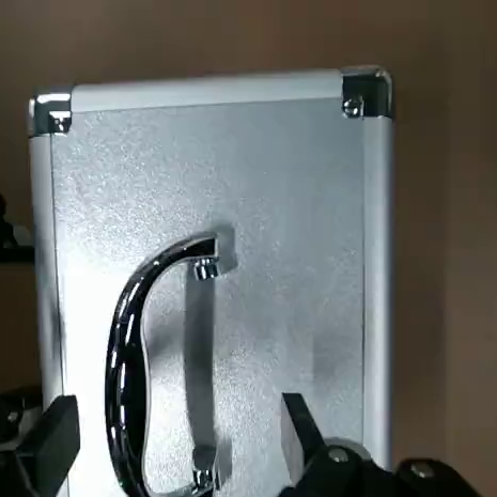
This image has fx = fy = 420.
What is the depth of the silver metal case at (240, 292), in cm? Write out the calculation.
True size ≈ 15.4 cm
Opposite edges: (39, 303), (390, 285)
Size in pixels = √((390 - 39)² + (303 - 285)²) = 351 px
Depth = focal length × true size / size in pixels = 420 × 15.4 / 351 = 18.4 cm
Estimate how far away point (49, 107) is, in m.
0.18
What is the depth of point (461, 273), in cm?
31.0
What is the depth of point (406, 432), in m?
0.32
